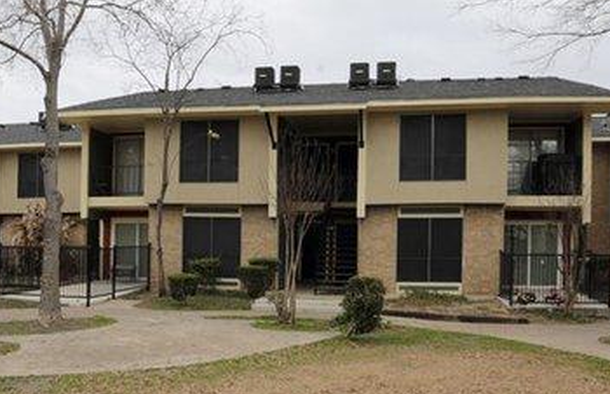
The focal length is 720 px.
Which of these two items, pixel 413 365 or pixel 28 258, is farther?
pixel 28 258

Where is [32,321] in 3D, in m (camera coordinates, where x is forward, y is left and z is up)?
(15.80, 5.97, -2.73)

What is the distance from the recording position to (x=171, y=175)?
2441 cm

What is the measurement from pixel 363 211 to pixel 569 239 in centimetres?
650

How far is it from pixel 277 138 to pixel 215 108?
7.64 feet

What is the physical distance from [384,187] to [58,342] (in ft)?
40.4

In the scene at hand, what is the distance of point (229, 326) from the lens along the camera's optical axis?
601 inches

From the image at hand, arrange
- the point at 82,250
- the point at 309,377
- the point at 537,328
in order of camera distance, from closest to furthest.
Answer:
1. the point at 309,377
2. the point at 537,328
3. the point at 82,250

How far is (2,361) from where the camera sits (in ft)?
36.8

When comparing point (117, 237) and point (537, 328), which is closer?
point (537, 328)

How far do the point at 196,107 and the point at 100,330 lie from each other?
36.3 ft

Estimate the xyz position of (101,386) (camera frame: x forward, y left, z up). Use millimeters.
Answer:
(9483, 2665, -2481)

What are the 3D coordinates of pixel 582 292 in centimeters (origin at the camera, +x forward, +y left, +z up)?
(2129, -827, -282)

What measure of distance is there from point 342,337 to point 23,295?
12.6m

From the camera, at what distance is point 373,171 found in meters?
22.8

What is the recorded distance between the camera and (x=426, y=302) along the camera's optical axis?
2025 cm

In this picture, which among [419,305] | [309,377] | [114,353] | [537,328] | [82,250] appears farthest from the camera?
[82,250]

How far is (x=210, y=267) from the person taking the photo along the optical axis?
2275 cm

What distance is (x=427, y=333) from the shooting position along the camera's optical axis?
14.1m

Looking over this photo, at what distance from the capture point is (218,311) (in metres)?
19.3

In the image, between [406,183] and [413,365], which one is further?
[406,183]

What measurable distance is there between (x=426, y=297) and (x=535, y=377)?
38.9 ft

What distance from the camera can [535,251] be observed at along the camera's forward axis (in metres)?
23.1
